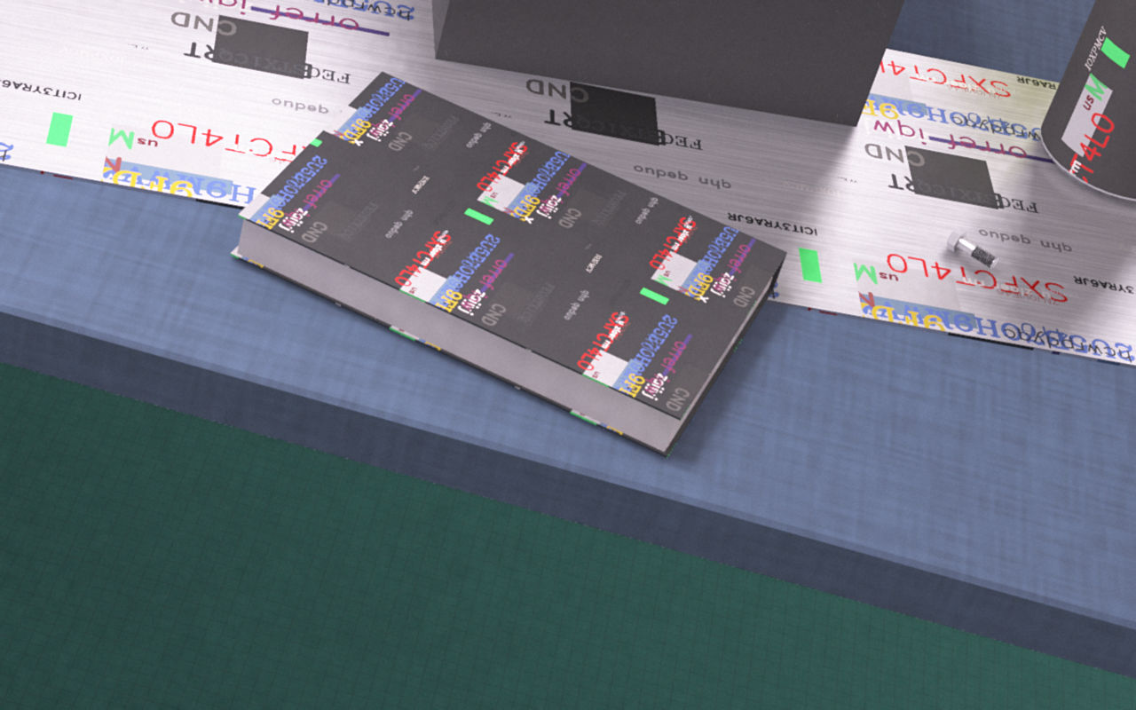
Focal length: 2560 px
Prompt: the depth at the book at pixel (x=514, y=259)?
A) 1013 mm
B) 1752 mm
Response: A)

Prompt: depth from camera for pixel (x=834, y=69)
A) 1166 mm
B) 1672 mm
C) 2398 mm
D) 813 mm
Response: A)

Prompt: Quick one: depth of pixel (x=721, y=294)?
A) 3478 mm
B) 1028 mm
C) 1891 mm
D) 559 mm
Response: B)

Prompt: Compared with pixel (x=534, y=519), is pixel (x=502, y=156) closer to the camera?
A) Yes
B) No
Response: A)

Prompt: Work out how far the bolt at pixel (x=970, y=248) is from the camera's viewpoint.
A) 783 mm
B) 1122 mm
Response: B)

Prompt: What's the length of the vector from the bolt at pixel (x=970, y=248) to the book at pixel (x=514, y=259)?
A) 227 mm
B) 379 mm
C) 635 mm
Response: A)

